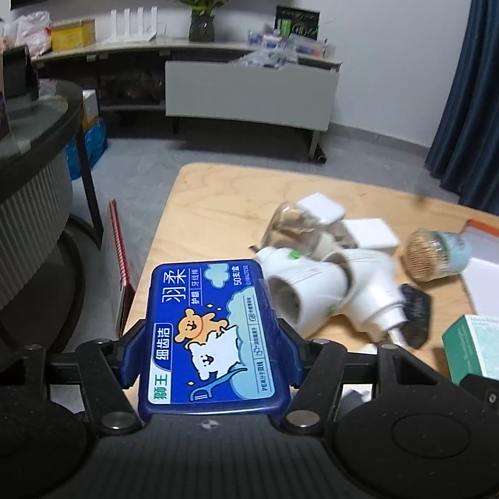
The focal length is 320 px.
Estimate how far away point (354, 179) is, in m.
1.18
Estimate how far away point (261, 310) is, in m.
0.14
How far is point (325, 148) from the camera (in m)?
1.36
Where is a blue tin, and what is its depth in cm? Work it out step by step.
Location: (212, 340)
Opposite edges: (143, 340), (279, 340)
Span in pixels = 279 - 143 = 136 px
Physical span: about 5.8 cm
Depth = focal length * physical span / span in pixels = 320 * 5.8 / 136 = 13.6 cm
